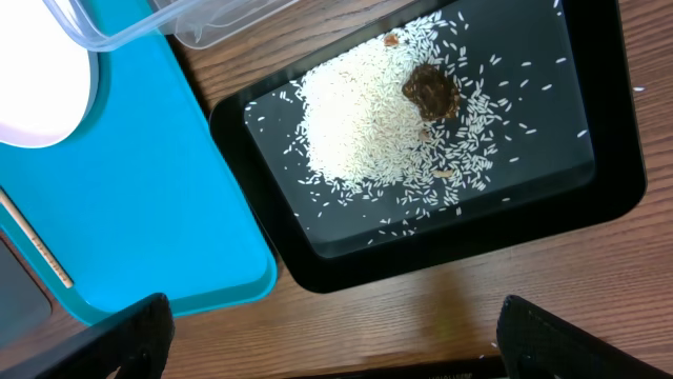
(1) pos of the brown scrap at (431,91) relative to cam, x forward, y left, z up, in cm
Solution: 23.8, -6.9, 6.8
